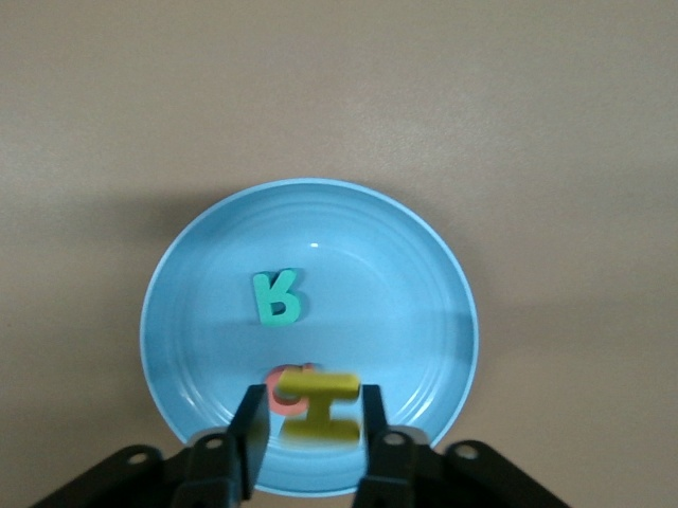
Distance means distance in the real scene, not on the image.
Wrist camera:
I want to know how far the spot at pixel [640, 164] is from the spot at pixel [574, 331]. No need to be exact. Spell it out.
Eleven centimetres
What's the distance from my viewpoint to the spot at pixel [342, 119]? No need to be exact. Spell it out.
Twenty-four centimetres
need distance the spot at pixel [266, 141] to the spot at pixel [342, 119]
No need to be exact. Spell it out.
Five centimetres
please estimate depth for the spot at pixel [645, 374]
No need to be exact. Spell it out.
Twenty-seven centimetres
For this image, determine the depth of the spot at pixel [640, 164]. No need to be exact. Spell it out.
Twenty-five centimetres
Is the spot at pixel [416, 133] less than 15 centimetres from the camera? (yes/no)
No
